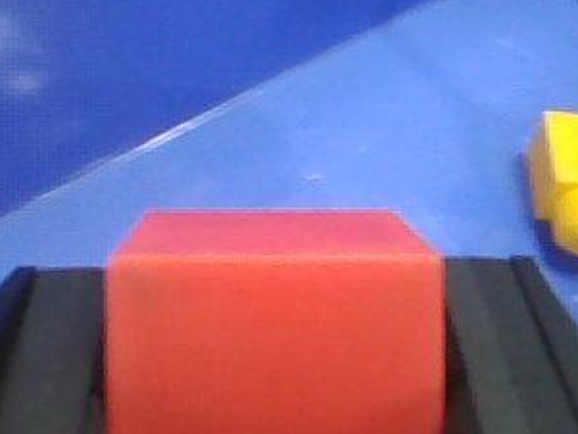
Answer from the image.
Depth reading at point <221, 289>? (Unit: centimeters) Digits only.
9.2
From this vantage point, how far off is point <168, 79>? (Unit: centimeters) Digits only.
39.8
What's the z-distance of point <312, 271> from the camera? (Unit: centimeters) Digits only.
9.2
For point <16, 208> and point <0, 331>, how much farther from the camera is the first? (Unit: centimeters) Digits only.
29.9
Please report the distance between the lens and point <14, 425>. (Unit: centimeters) Digits only.
8.5
How far does the camera sit from point <360, 411>? (Unit: centimeters) Digits only.
9.5
